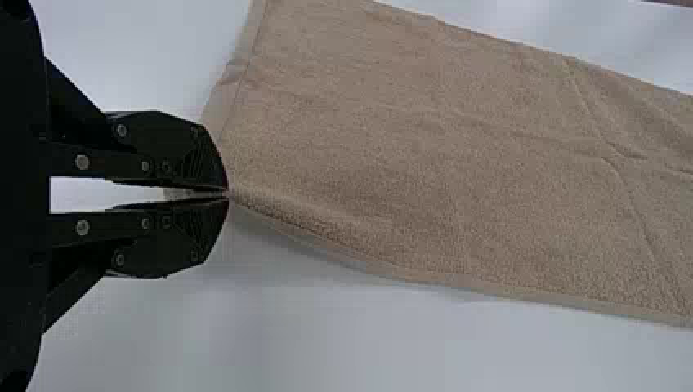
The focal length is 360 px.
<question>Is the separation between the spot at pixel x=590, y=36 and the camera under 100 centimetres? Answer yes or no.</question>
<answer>Yes.</answer>
